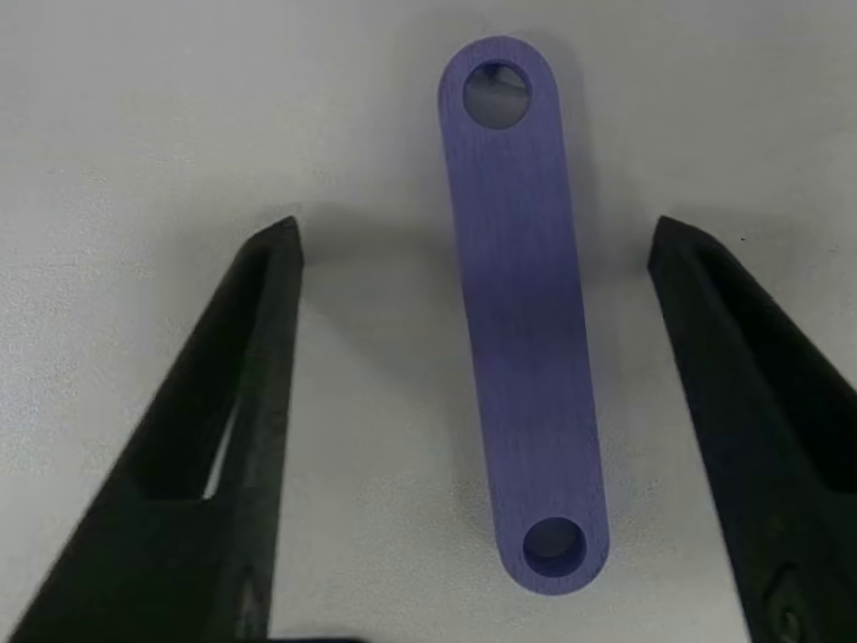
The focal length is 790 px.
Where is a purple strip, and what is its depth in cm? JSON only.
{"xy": [507, 168], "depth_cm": 11.8}
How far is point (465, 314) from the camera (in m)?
0.128
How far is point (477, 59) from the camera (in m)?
0.116
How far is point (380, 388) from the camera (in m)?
0.130
